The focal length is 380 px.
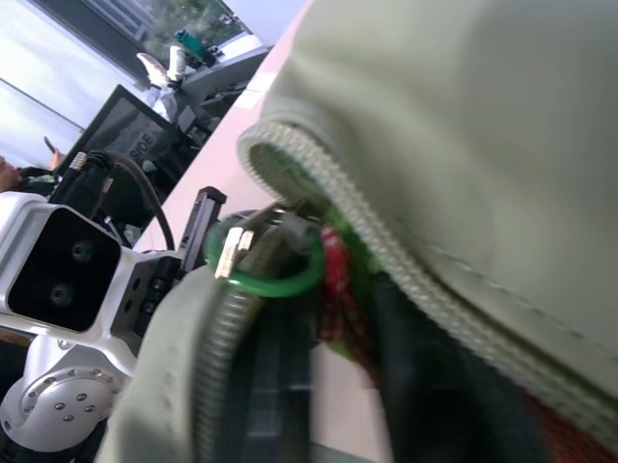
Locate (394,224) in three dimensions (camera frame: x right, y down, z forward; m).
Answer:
(0.015, -0.001, 0.065)

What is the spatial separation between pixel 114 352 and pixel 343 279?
13.9 cm

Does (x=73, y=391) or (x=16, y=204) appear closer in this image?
(x=16, y=204)

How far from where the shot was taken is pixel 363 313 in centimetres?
7.0

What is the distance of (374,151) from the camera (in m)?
0.069

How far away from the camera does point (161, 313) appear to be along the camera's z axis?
0.226ft

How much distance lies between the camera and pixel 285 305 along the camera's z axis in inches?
2.60

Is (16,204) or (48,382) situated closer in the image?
(16,204)

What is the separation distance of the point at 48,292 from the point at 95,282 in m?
0.019

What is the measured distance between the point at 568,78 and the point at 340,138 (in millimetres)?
63

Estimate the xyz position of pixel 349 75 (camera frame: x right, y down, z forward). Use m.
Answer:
(0.009, -0.032, 0.078)

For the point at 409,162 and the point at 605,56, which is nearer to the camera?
the point at 409,162

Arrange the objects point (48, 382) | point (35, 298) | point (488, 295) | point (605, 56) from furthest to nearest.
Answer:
1. point (48, 382)
2. point (35, 298)
3. point (605, 56)
4. point (488, 295)

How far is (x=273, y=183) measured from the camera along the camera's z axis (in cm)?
8.8

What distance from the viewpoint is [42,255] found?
0.447 feet

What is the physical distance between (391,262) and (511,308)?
20 millimetres

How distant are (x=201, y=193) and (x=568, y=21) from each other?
6.34 inches

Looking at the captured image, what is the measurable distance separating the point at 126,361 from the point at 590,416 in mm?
170

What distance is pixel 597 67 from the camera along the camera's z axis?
0.090 metres

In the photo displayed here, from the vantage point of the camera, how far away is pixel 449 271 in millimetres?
62

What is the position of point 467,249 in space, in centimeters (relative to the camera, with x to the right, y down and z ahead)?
(2.7, 0.3, 6.4)

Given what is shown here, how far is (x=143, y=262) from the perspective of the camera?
174 millimetres

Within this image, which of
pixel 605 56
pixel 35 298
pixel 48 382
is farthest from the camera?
pixel 48 382
